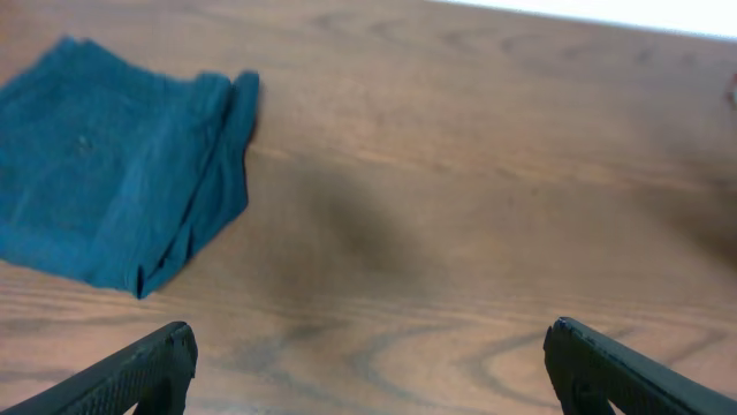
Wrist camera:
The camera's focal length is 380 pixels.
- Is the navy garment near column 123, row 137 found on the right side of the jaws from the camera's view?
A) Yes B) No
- B) No
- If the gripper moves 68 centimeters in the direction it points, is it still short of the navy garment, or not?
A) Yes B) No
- B) No
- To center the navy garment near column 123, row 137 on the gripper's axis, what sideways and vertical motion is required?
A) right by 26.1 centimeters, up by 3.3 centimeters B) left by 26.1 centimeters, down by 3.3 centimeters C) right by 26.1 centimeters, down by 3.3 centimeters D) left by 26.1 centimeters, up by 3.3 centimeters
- B) left by 26.1 centimeters, down by 3.3 centimeters
